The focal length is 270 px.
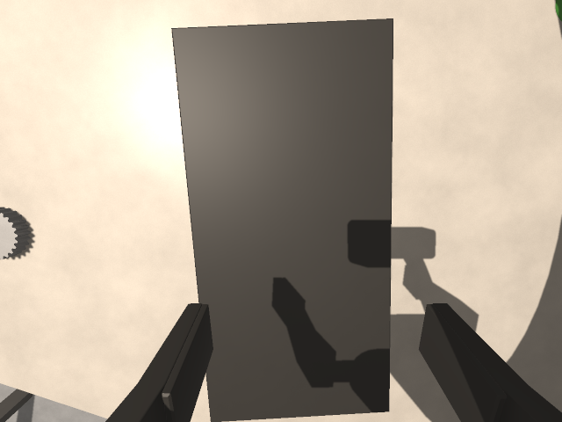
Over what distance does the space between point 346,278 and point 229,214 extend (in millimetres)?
81

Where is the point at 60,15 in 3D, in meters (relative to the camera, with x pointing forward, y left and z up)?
(0.228, 0.184, 0.163)

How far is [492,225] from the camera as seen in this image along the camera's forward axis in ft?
0.856

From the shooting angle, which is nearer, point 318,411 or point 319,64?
point 319,64

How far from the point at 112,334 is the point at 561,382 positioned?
465mm

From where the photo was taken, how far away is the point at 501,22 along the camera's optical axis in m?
0.235

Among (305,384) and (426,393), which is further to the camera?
(426,393)

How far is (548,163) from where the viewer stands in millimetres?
253

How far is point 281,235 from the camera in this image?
0.164 m

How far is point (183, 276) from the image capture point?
0.263m

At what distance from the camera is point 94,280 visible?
262 millimetres

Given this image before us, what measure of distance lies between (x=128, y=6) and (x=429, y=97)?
268 mm

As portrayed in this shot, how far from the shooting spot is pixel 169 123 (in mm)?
242

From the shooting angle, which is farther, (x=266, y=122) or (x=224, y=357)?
(x=224, y=357)

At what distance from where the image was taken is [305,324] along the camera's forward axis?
0.172m

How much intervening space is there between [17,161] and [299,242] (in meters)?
0.267

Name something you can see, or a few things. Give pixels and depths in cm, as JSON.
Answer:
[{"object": "box", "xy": [291, 212], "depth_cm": 16.2}]

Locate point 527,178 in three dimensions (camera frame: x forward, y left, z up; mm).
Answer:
(255, -229, 30)
